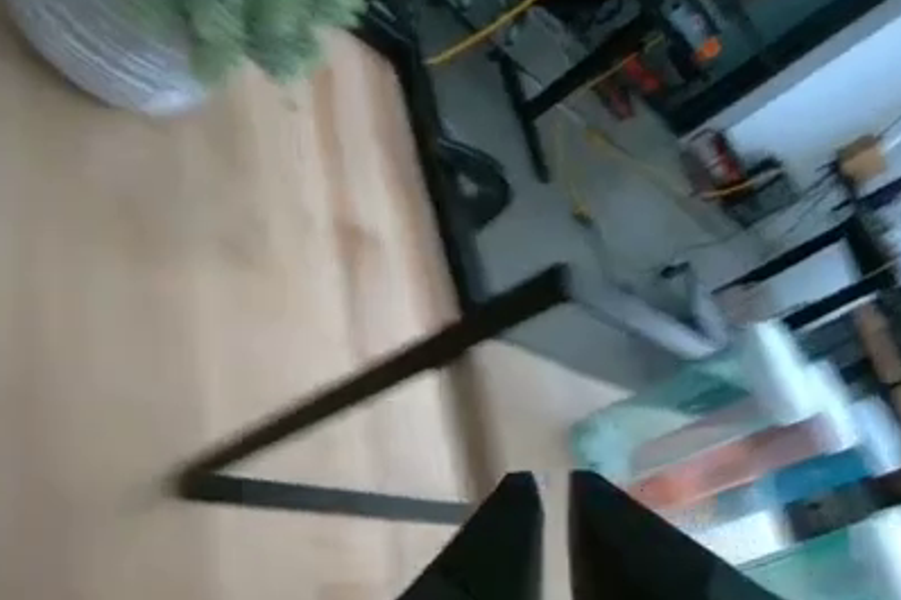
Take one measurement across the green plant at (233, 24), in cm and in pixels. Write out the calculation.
Actual size ≈ 8.1 cm
Opposite edges: (157, 24), (349, 24)
Apparent size = 349 − 157 = 192 px
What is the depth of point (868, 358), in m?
3.098
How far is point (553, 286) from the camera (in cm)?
17.8
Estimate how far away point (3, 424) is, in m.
0.235
